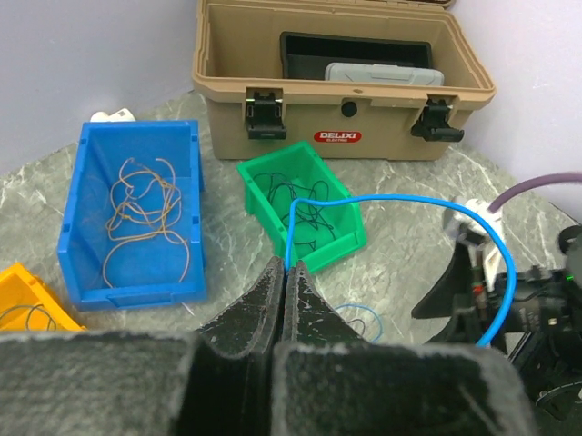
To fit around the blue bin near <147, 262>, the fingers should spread 152mm.
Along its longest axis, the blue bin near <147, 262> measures 250mm.
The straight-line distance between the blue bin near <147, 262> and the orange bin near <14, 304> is 157mm.
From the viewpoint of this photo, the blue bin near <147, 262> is 541mm away.
